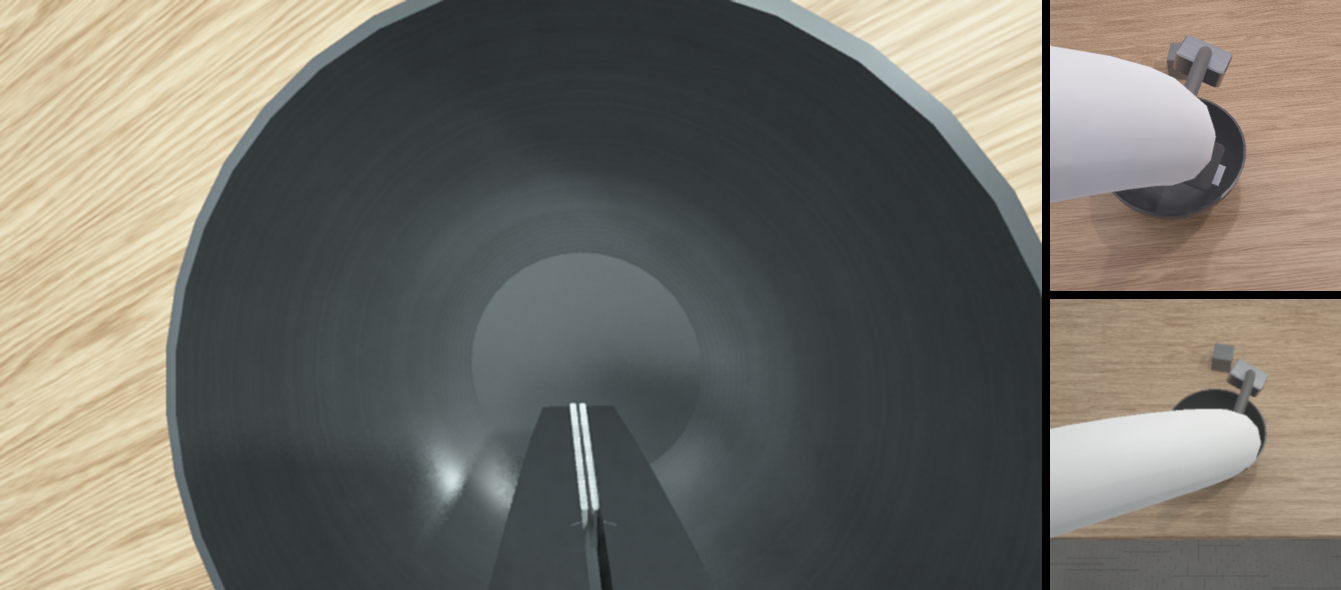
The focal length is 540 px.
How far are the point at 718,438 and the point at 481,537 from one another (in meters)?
0.08

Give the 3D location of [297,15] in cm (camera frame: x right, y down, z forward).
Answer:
(-8.0, -9.9, 19.3)

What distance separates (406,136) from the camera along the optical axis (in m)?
0.14

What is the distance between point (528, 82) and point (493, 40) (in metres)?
0.02

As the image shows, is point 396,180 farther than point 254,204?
Yes

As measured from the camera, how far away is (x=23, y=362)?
0.24 m

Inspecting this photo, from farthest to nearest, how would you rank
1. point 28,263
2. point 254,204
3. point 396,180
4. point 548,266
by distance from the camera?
point 28,263
point 548,266
point 396,180
point 254,204

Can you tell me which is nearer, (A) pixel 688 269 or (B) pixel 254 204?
(B) pixel 254 204

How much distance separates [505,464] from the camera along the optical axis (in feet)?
0.59

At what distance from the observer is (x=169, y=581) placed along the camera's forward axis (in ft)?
0.76

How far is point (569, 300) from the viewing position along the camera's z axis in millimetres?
172

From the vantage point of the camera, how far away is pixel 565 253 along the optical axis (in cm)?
17.2

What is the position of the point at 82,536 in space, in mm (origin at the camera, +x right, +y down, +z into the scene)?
(-194, 107, 241)

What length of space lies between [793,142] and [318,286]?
0.13 m

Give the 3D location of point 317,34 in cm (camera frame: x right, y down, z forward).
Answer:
(-7.2, -9.2, 19.2)

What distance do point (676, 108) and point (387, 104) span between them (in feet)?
0.23

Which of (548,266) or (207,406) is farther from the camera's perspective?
(548,266)

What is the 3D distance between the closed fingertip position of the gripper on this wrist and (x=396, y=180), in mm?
82

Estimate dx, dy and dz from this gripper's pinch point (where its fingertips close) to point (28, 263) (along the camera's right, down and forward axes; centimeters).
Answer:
(-22.7, -4.4, 10.3)

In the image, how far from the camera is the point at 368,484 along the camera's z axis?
0.553 ft

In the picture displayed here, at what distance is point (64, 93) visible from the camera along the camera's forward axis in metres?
0.22

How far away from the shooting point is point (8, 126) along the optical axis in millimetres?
233

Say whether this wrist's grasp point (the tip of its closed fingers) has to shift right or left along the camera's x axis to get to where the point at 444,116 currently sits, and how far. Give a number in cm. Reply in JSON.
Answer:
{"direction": "left", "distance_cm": 3.3}

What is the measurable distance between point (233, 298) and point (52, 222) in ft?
0.52

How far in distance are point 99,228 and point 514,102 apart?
19.4cm

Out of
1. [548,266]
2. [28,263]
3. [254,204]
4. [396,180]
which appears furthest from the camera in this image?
[28,263]
